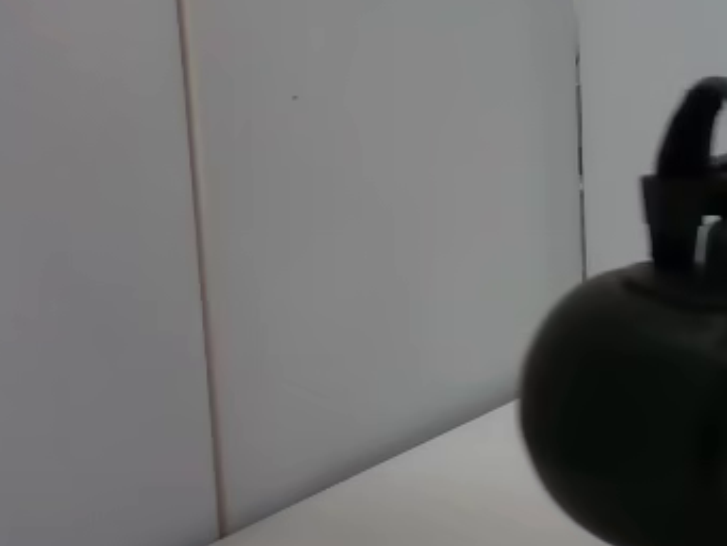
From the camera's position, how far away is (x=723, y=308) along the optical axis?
0.367 m

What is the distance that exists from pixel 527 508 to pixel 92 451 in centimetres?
21.6

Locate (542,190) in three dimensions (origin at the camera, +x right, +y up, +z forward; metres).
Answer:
(0.125, 0.057, 0.899)

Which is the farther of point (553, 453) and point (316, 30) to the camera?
point (316, 30)

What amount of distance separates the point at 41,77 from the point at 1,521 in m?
0.183

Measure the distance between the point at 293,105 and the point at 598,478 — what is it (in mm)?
350

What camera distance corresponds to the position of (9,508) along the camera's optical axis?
54.9cm

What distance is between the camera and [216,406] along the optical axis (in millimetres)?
641

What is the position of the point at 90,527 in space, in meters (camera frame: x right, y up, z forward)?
(-0.119, -0.112, 0.584)

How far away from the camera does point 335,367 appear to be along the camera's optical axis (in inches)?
28.25

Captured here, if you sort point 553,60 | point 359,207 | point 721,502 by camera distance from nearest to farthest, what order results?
point 721,502, point 359,207, point 553,60

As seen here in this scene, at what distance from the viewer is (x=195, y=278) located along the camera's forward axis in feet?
2.055

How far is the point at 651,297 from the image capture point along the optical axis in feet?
1.256

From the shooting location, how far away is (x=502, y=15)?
0.841m

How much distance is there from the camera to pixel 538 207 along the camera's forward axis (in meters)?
0.894

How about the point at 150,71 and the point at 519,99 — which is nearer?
the point at 150,71

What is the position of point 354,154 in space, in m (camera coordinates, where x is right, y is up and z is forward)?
(-0.005, 0.066, 0.722)

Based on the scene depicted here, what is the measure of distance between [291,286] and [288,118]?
0.087 meters

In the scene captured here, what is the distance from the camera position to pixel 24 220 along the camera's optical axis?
0.547m

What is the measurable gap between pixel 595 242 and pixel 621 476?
1.966ft

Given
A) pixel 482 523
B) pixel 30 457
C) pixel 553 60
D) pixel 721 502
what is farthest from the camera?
pixel 553 60

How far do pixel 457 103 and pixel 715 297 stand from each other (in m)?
0.448

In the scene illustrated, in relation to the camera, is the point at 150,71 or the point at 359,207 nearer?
the point at 150,71
